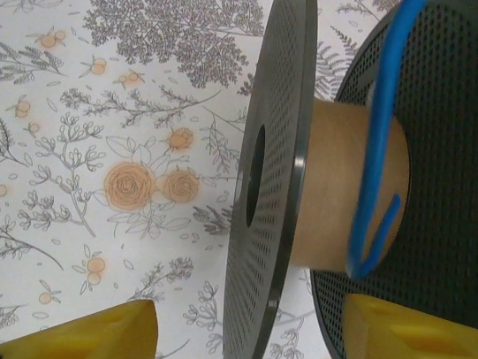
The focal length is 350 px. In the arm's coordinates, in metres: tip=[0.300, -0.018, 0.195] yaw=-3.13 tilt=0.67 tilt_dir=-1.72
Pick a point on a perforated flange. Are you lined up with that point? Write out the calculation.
Perforated flange: at (451, 92)
Going straight down, the gripper lands at: (247, 314)
Offset right in the image ≈ 0.076 m
Offset up in the image ≈ 0.071 m
Image right, in the arm's axes = (cos(yaw), sin(yaw)) = (cos(-3.13), sin(-3.13)) = (-1.000, -0.012)
Image up, in the arm's axes = (-sin(yaw), cos(yaw)) = (0.012, -1.000)
Move = offset right · image right + offset up · image up = 0.076 · (-1.000, -0.012) + 0.071 · (0.012, -1.000) = (-0.075, -0.072) m
New position = tip + move = (0.300, -0.018) + (-0.075, -0.072) = (0.225, -0.090) m
Distance to move = √((-0.075)² + (-0.072)²) = 0.104 m
Lined up (within 0.02 m)? 0.104 ≥ 0.02, so no
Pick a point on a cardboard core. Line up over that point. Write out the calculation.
Cardboard core: at (338, 130)
Going straight down, the gripper lands at: (247, 314)
Offset right in the image ≈ 0.044 m
Offset up in the image ≈ 0.065 m
Image right, in the arm's axes = (cos(yaw), sin(yaw)) = (cos(-3.13), sin(-3.13)) = (-1.000, -0.012)
Image up, in the arm's axes = (-sin(yaw), cos(yaw)) = (0.012, -1.000)
Move = offset right · image right + offset up · image up = 0.044 · (-1.000, -0.012) + 0.065 · (0.012, -1.000) = (-0.043, -0.066) m
New position = tip + move = (0.300, -0.018) + (-0.043, -0.066) = (0.257, -0.084) m
Distance to move = √((-0.043)² + (-0.066)²) = 0.079 m
Lined up already (within 0.02 m)? 0.079 ≥ 0.02, so no
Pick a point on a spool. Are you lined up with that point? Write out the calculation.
Spool: at (436, 238)
Going straight down, the gripper lands at: (247, 314)
Offset right in the image ≈ 0.069 m
Offset up in the image ≈ 0.020 m
Image right, in the arm's axes = (cos(yaw), sin(yaw)) = (cos(-3.13), sin(-3.13)) = (-1.000, -0.012)
Image up, in the arm's axes = (-sin(yaw), cos(yaw)) = (0.012, -1.000)
Move = offset right · image right + offset up · image up = 0.069 · (-1.000, -0.012) + 0.020 · (0.012, -1.000) = (-0.069, -0.021) m
New position = tip + move = (0.300, -0.018) + (-0.069, -0.021) = (0.231, -0.039) m
Distance to move = √((-0.069)² + (-0.021)²) = 0.072 m
Lined up (within 0.02 m)? 0.072 ≥ 0.02, so no
